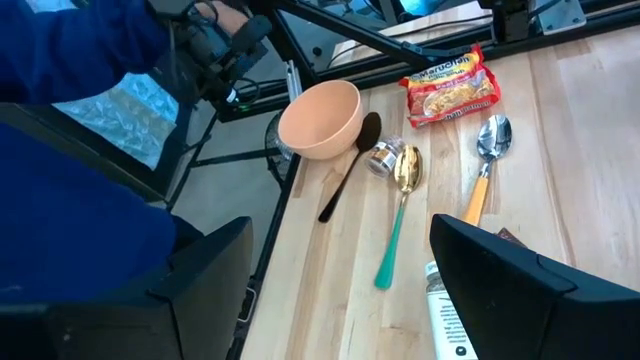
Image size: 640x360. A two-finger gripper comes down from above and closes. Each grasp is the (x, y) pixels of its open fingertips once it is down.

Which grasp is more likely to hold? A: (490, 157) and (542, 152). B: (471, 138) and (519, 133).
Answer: B

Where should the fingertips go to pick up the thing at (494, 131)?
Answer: [[469, 140], [520, 144]]

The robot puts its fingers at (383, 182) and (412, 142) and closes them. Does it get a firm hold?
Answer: Yes

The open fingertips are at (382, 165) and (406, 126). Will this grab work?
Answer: No

